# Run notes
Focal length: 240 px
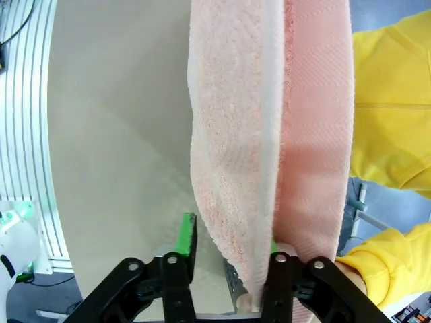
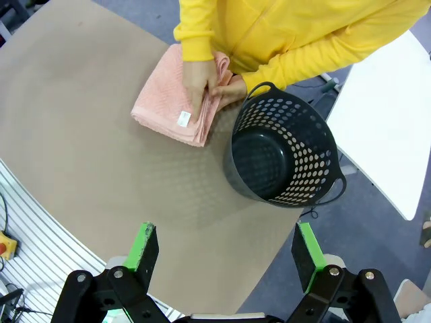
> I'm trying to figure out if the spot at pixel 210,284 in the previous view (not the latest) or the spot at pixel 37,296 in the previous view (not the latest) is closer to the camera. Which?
spot at pixel 210,284 in the previous view (not the latest)
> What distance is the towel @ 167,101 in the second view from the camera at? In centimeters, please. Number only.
59.5
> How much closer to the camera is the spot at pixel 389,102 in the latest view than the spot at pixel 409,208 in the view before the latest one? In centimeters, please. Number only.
117.0
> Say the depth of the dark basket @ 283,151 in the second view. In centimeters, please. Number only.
66.5
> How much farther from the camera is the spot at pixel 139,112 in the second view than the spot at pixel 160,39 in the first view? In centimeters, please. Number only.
16.6
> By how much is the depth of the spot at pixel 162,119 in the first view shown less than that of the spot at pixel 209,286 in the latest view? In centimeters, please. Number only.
14.9
